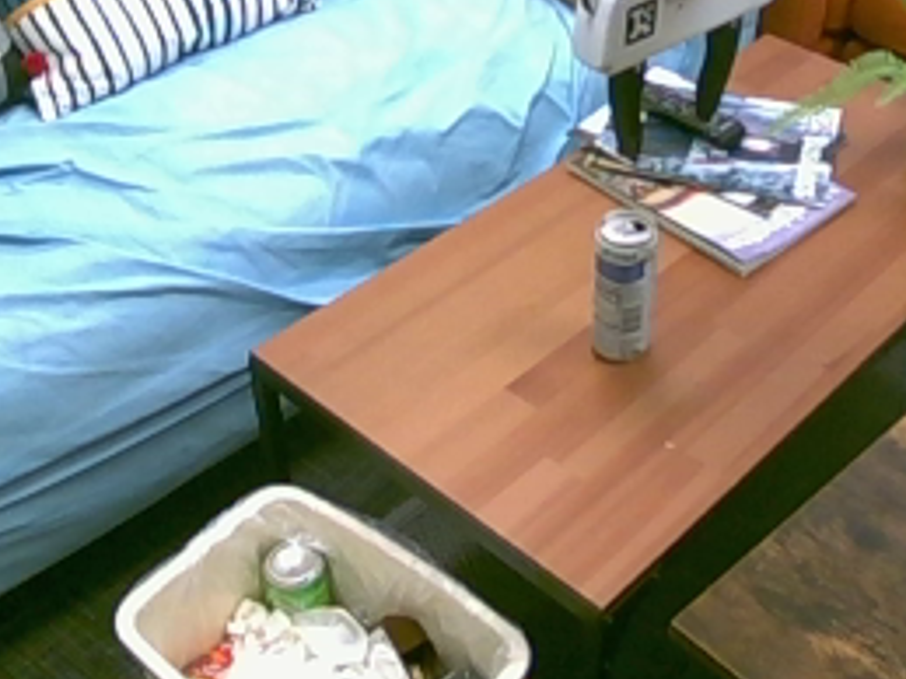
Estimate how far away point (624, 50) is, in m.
1.01
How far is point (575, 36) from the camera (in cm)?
100.8
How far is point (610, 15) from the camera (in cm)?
97.9
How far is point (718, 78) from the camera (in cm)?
111.6
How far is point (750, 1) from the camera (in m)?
1.08
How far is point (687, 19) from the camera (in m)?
1.04
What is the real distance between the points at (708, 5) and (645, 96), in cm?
8.3
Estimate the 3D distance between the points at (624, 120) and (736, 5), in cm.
12.3
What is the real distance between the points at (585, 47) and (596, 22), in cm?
2.3
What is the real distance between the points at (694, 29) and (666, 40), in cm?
3.0
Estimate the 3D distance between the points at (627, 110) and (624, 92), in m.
0.02
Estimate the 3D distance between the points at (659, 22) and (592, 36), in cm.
5.8
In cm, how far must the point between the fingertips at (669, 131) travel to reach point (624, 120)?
6.1
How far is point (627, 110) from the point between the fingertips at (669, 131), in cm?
7.1
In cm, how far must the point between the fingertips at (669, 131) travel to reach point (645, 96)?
7.3
